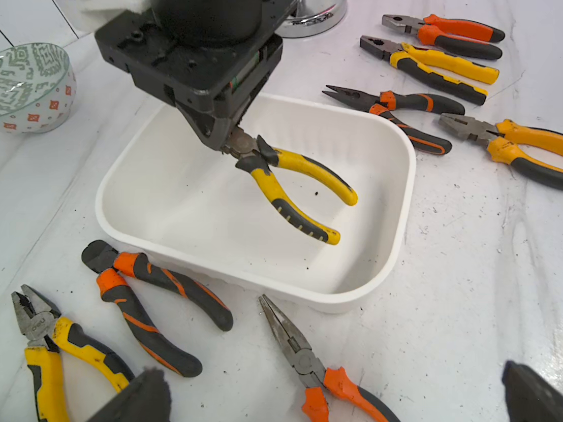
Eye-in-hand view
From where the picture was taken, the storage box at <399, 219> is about 9 in away.
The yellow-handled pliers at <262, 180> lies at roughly 9 in from the camera.
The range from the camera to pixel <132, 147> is 12 in.
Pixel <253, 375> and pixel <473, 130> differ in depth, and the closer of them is pixel <253, 375>.
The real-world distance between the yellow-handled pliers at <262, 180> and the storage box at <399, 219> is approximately 4 in.
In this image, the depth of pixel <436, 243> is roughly 11 in.
